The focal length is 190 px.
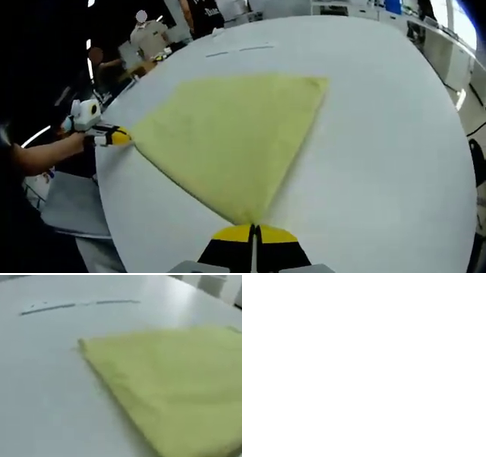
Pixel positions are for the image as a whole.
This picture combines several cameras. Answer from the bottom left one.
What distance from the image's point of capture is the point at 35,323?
1.060ft

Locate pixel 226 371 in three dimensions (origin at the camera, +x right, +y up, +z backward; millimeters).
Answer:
(142, -5, -227)

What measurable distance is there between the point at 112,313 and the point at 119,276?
476 millimetres

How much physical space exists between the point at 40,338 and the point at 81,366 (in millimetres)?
106

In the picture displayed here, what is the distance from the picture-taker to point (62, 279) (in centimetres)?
65.1

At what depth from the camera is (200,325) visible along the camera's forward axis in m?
0.370

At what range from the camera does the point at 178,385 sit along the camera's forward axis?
0.194m

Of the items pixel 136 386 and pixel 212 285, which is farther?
pixel 212 285

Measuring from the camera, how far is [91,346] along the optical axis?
257 mm

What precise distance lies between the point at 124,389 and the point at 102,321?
0.185m

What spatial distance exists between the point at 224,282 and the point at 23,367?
4.413 meters

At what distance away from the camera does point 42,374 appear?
209 millimetres

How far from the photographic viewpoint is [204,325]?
0.373m

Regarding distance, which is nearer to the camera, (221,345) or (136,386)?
(136,386)

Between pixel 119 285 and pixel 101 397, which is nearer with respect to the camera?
pixel 101 397

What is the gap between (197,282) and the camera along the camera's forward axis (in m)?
2.960

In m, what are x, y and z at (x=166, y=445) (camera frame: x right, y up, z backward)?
(0.034, -0.063, -0.135)
